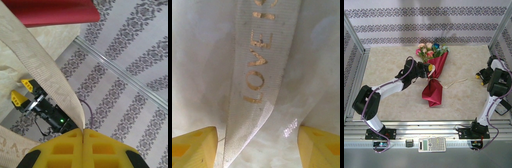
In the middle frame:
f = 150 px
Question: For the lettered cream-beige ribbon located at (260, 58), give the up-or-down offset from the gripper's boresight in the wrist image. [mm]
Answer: Go 49 millimeters up.

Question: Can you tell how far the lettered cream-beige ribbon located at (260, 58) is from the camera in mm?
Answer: The camera is 71 millimeters from the lettered cream-beige ribbon located at (260, 58).

